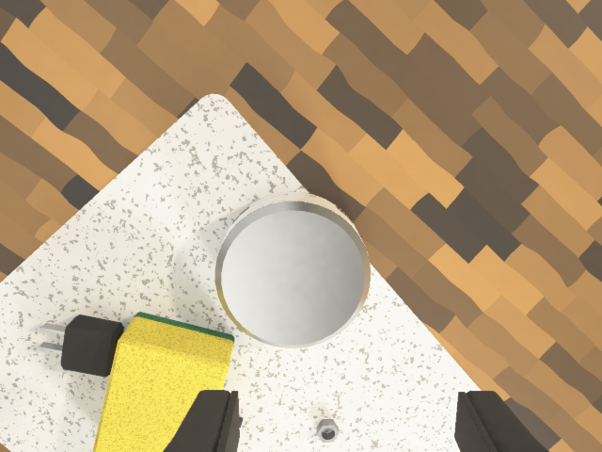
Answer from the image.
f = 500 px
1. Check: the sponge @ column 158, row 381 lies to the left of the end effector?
Yes
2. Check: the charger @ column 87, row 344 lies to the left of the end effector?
Yes
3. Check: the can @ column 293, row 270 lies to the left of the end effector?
Yes
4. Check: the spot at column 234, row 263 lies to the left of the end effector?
Yes
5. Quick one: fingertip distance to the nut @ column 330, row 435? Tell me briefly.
The distance separating the nut @ column 330, row 435 from the fingertips is 23.9 cm.
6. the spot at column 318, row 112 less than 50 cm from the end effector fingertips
Yes
